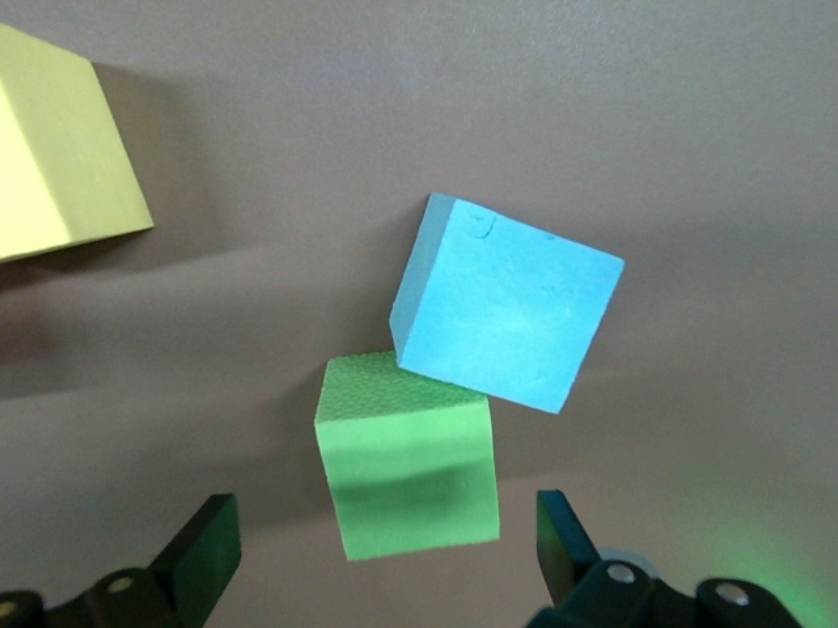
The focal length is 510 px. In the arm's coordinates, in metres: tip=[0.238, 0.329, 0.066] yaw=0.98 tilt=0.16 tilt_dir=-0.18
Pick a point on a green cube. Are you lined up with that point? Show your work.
Green cube: pixel (407, 458)
Going straight down, the gripper lands at: (388, 481)
Offset right in the image ≈ 0.007 m
Offset up in the image ≈ 0.008 m
Image right, in the arm's axes = (cos(yaw), sin(yaw)) = (cos(0.98), sin(0.98)) = (0.557, 0.830)
Image up, in the arm's axes = (-sin(yaw), cos(yaw)) = (-0.830, 0.557)
Move = offset right * image right + offset up * image up = 0.007 * (0.557, 0.830) + 0.008 * (-0.830, 0.557) = (-0.003, 0.010) m
Goal = tip + move = (0.238, 0.329) + (-0.003, 0.010) = (0.235, 0.339) m
Length of the move = sqrt((-0.003)^2 + 0.010^2) = 0.010 m
Lined up (within 0.02 m)? 0.010 < 0.02, so yes
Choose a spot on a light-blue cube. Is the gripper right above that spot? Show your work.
Light-blue cube: pixel (510, 301)
Going straight down, the gripper lands at: (388, 481)
Offset right in the image ≈ 0.041 m
Offset up in the image ≈ 0.061 m
Image right, in the arm's axes = (cos(yaw), sin(yaw)) = (cos(0.98), sin(0.98)) = (0.557, 0.830)
Image up, in the arm's axes = (-sin(yaw), cos(yaw)) = (-0.830, 0.557)
Move = offset right * image right + offset up * image up = 0.041 * (0.557, 0.830) + 0.061 * (-0.830, 0.557) = (-0.028, 0.068) m
Goal = tip + move = (0.238, 0.329) + (-0.028, 0.068) = (0.210, 0.397) m
Length of the move = sqrt((-0.028)^2 + 0.068^2) = 0.074 m
Lined up (within 0.02 m)? 0.074 >= 0.02, so no
